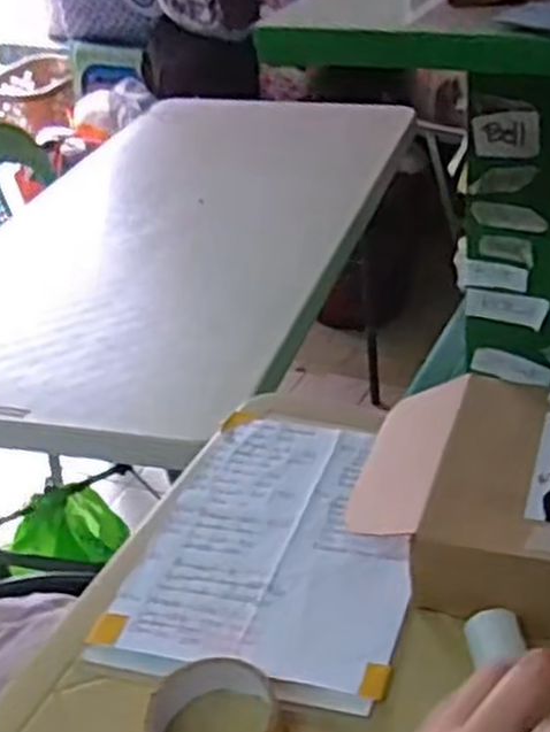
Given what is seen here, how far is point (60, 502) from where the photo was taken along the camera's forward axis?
1.445 meters

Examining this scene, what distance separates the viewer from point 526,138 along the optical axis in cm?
64.7

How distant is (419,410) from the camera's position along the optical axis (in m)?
0.717

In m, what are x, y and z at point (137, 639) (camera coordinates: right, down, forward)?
(-0.099, 0.199, 0.629)

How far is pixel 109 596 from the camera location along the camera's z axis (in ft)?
2.186

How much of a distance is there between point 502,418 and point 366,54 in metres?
0.279

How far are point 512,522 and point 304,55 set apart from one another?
0.320 metres

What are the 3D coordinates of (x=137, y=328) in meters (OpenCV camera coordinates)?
(-0.190, -0.046, 1.311)

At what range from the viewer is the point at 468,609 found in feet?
1.916

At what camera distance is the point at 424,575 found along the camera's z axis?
58.4 cm

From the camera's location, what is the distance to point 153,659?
0.617 meters

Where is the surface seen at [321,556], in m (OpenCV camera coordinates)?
(0.036, 0.150, 0.674)

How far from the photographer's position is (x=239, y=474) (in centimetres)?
77.2

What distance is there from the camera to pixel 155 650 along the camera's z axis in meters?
0.620
